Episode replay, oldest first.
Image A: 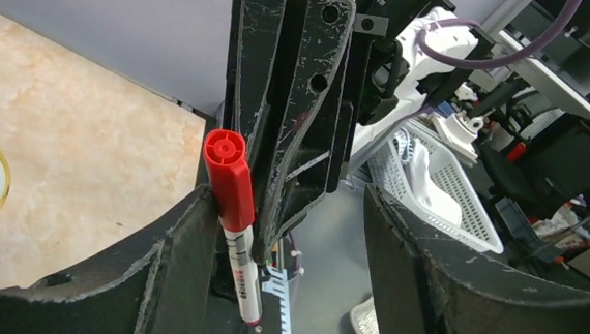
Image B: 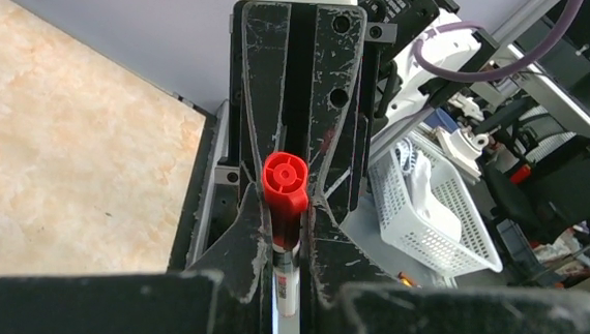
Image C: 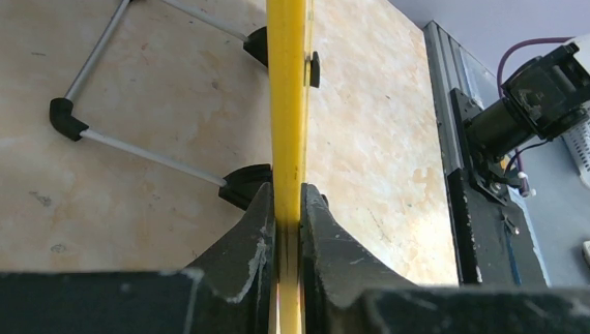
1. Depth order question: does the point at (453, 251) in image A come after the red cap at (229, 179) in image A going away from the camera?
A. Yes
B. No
B.
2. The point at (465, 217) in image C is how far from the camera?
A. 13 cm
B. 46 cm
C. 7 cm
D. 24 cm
B.
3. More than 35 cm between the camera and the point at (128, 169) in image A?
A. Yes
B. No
A.
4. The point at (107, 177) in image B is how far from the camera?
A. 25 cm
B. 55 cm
B.
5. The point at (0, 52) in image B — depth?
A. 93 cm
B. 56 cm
B.
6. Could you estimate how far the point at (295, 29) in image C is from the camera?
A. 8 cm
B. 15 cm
A.
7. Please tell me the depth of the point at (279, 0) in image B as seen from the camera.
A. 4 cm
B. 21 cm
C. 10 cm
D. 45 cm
B.
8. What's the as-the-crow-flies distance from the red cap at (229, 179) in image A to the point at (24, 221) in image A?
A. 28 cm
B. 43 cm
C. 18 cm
B.
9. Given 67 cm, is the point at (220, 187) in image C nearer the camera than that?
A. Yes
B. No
A.
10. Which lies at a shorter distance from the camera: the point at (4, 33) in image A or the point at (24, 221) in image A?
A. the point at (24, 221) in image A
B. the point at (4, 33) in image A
A.
